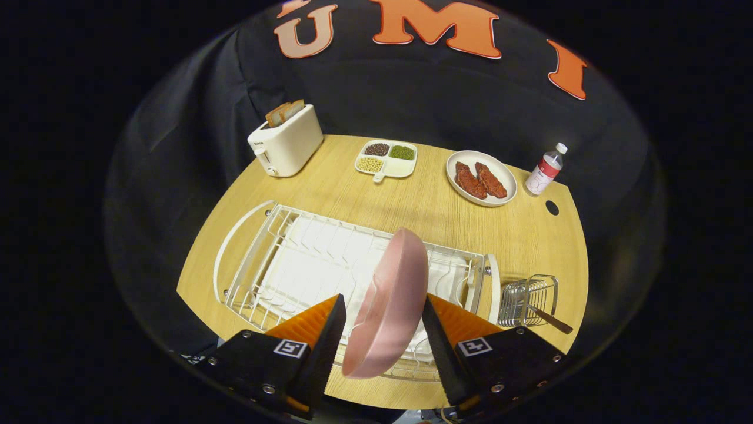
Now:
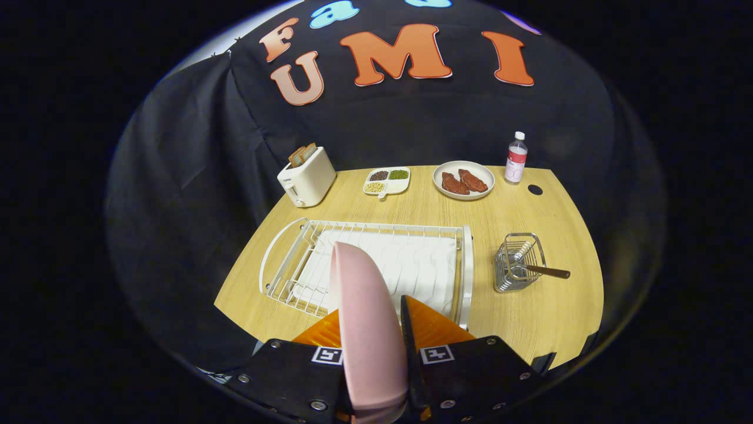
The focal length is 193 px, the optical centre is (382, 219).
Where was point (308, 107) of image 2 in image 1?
[307, 61]
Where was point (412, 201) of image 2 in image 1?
[416, 192]
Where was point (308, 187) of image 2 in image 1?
[284, 154]
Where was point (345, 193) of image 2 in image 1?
[330, 165]
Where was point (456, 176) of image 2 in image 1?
[473, 171]
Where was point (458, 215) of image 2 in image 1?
[470, 223]
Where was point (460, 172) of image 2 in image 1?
[477, 166]
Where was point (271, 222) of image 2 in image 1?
[237, 194]
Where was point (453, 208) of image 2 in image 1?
[465, 213]
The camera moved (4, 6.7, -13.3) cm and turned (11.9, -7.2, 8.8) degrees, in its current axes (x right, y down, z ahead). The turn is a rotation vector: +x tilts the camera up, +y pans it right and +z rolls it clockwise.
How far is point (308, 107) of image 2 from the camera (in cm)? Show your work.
Same point in image 1: (307, 61)
Lens distortion: too large to triangulate
Estimated depth ≈ 68.8 cm
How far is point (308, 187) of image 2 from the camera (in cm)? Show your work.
Same point in image 1: (284, 154)
Lens distortion: too large to triangulate
Estimated depth ≈ 61.0 cm
